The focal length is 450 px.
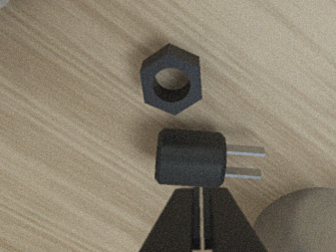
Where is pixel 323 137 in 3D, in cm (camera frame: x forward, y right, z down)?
(22.0, 7.7, 0.6)

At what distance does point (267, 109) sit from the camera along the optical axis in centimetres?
21.4

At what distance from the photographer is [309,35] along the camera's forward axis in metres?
0.195

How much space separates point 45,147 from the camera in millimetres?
231

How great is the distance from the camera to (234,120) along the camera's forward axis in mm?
218

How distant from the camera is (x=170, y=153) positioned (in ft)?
0.656

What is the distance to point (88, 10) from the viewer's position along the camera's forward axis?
0.642 feet

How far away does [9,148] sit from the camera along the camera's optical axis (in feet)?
0.762

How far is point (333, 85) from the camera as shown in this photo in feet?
0.677

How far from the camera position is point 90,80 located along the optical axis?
0.212 m
